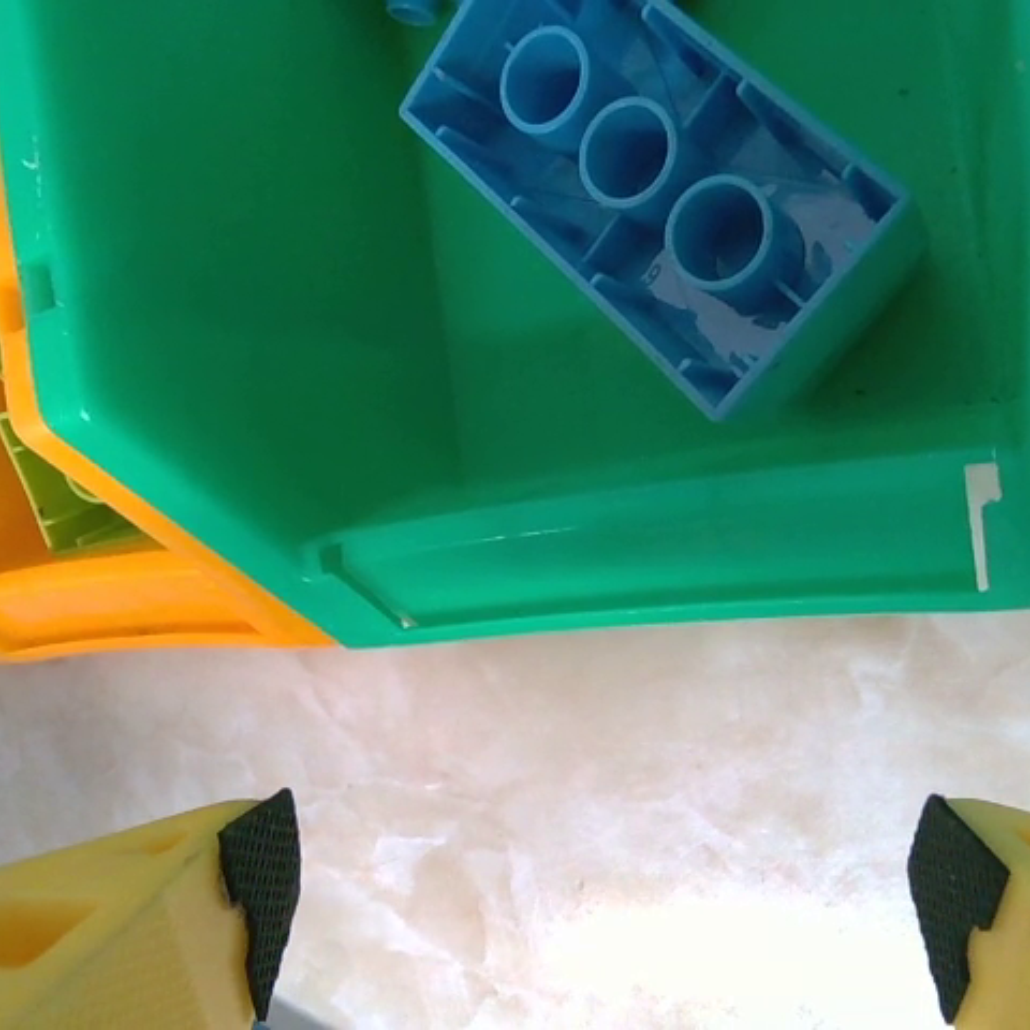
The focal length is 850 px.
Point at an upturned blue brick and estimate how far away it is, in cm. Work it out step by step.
Position in the image: (659, 202)
Edges: (560, 268), (752, 72)
Size in pixels = √((752 - 560)² + (268 - 72)²) = 274 px
Physical size ≈ 3.1 cm
Distance from the camera = focal length · physical size / size in pixels = 850 · 3.1 / 274 = 9.6 cm
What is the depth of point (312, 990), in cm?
21.3
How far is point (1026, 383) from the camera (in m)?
0.076
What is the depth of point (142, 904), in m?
0.067
